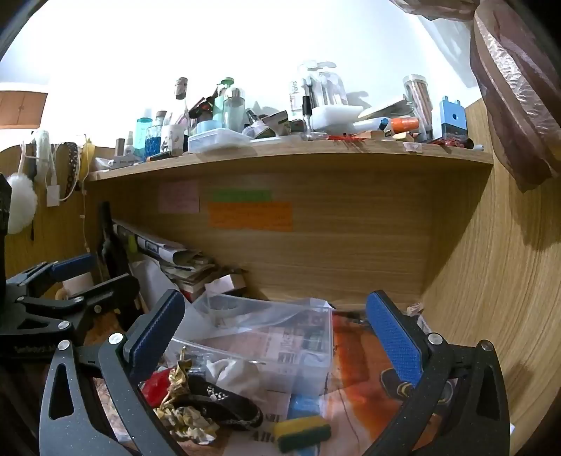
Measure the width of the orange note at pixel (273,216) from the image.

About 6.1cm across.

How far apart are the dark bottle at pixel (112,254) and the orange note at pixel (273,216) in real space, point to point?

It comes to 36.8cm.

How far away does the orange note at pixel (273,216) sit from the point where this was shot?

About 47.9cm from the camera.

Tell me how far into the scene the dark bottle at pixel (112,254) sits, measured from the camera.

The dark bottle at pixel (112,254) sits about 35.4cm away.

